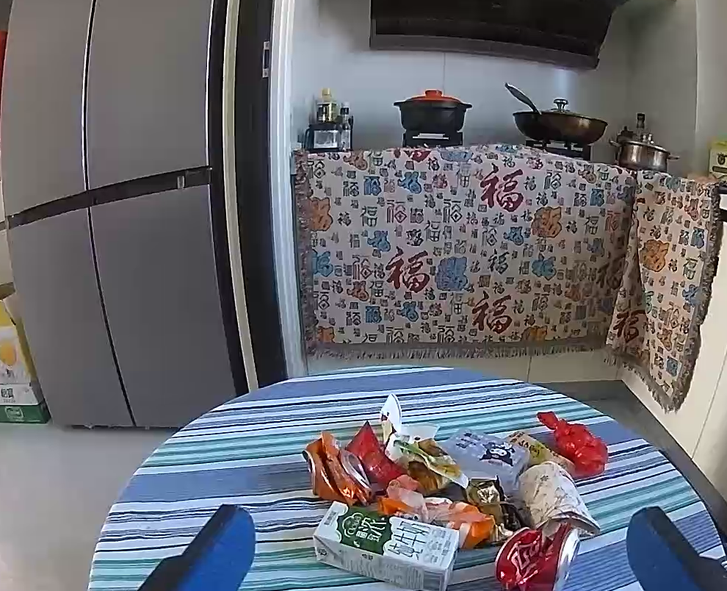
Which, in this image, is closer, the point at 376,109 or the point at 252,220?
the point at 252,220

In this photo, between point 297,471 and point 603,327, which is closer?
point 297,471

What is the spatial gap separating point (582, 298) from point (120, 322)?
4.660 ft

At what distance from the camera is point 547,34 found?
141.9 cm

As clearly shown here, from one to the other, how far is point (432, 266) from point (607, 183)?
55.3 cm

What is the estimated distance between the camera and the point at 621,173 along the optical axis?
42.51 inches

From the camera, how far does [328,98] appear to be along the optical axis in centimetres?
154.6

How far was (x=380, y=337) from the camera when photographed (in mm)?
1285

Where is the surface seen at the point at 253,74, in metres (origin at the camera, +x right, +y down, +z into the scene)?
(-0.294, -0.562, 1.022)

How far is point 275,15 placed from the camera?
38.08 inches

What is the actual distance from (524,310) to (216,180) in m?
0.938

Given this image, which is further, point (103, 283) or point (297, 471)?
point (103, 283)

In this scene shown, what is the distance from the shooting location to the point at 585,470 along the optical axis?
0.430 meters

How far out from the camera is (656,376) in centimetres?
105.4

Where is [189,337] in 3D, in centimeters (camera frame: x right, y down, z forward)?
(-53.0, 10.7, 128.3)

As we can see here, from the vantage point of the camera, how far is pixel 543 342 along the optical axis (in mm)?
1270

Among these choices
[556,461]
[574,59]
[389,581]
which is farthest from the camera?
[574,59]

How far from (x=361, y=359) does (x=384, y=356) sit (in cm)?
6.8

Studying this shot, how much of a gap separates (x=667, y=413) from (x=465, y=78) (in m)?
1.410

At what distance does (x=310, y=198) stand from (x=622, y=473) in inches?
38.79

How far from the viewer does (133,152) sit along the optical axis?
3.697ft

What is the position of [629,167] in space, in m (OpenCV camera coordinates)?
(0.768, -0.418, 1.139)

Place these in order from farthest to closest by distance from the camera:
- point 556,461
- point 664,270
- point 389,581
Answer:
point 664,270
point 556,461
point 389,581
